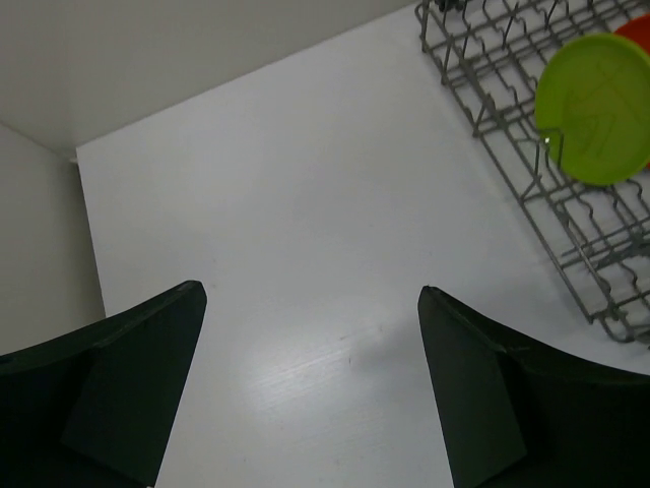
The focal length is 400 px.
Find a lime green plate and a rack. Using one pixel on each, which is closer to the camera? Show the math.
Lime green plate: pixel (592, 99), depth ≈ 40.2 cm
Rack: pixel (491, 48), depth ≈ 51.9 cm
Comparison: 40.2 < 51.9
Answer: lime green plate
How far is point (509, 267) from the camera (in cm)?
45.3
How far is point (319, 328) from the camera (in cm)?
47.4
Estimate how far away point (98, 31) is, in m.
0.44
